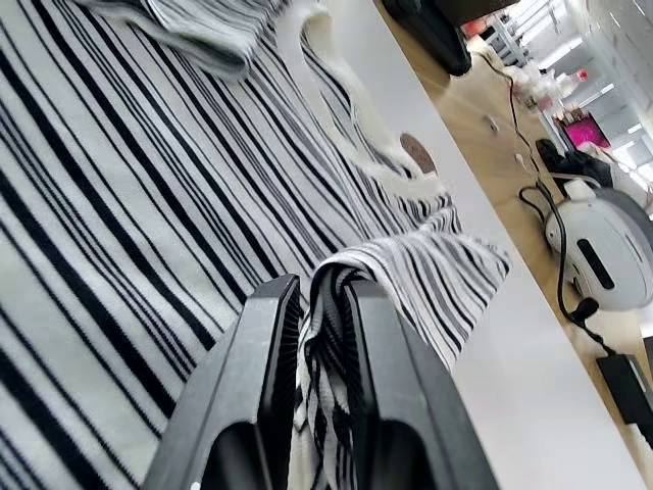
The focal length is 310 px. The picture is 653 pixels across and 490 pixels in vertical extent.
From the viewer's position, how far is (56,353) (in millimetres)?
78

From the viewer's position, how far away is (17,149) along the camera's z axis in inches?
3.55

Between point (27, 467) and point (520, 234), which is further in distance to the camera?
point (520, 234)

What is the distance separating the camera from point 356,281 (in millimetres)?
88

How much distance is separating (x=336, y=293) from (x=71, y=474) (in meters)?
0.079

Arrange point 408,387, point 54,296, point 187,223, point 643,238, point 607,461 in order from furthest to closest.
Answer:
point 643,238, point 607,461, point 187,223, point 54,296, point 408,387

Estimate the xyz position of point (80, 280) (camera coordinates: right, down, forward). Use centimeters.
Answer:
(-6.9, 0.5, 8.8)

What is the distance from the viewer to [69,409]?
0.076m

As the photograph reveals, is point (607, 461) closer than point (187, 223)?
No

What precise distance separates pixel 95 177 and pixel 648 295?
1.914ft

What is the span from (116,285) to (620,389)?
1.740ft

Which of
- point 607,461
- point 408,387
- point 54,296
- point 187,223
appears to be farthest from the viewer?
point 607,461

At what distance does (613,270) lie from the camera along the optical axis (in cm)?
41.3

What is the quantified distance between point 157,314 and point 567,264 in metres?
0.534

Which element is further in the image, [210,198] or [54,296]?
[210,198]

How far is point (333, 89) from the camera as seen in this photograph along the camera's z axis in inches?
9.06

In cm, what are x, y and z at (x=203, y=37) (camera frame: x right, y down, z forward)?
(-6.1, -11.5, 15.7)

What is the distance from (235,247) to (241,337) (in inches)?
2.77

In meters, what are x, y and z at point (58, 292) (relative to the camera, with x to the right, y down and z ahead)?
(-0.071, 0.008, 0.083)

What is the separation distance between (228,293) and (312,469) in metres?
0.067

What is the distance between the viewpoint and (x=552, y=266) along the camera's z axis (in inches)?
18.06

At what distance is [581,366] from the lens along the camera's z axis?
0.346m

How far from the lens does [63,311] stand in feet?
0.269
